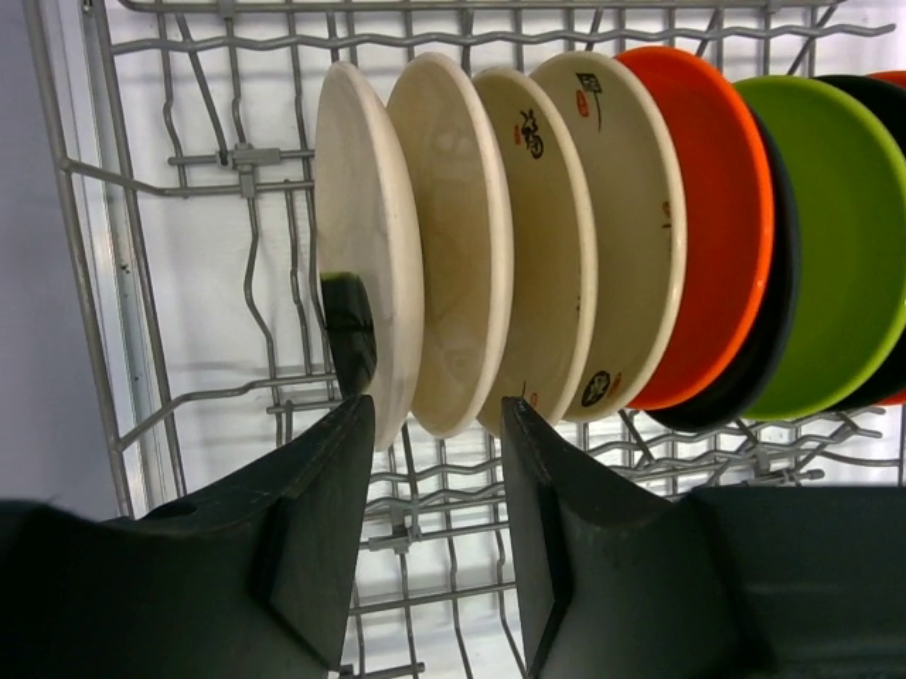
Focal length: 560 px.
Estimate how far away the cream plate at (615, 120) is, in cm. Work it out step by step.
True size ≈ 11.9 cm
Edge pixels: (599, 54), (634, 394)
Size in pixels = √((634 − 599)² + (394 − 54)²) = 342 px
Distance = focal length × true size / size in pixels = 560 × 11.9 / 342 = 19.5 cm
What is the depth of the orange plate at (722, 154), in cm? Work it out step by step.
True size ≈ 11.6 cm
Edge pixels: (692, 55), (704, 387)
Size in pixels = √((704 − 692)² + (387 − 55)²) = 332 px
Distance = focal length × true size / size in pixels = 560 × 11.6 / 332 = 19.6 cm
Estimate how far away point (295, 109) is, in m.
0.272
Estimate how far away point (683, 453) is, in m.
0.341
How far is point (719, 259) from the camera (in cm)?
19.3
